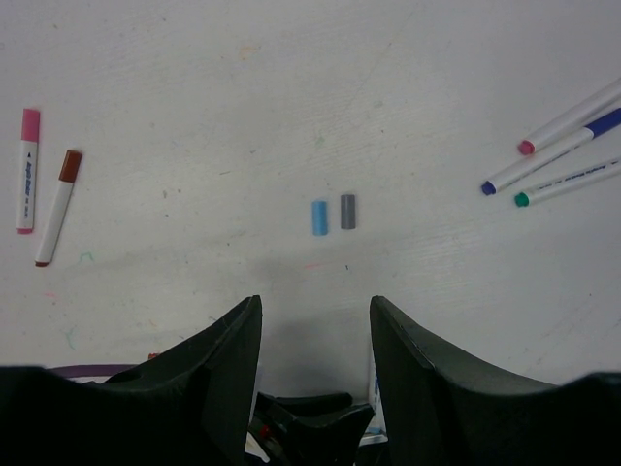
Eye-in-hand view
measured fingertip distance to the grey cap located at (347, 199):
7.7in
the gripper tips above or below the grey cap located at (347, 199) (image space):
below
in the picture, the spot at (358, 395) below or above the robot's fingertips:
below
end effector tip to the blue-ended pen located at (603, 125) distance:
12.0in
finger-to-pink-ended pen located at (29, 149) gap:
14.4in
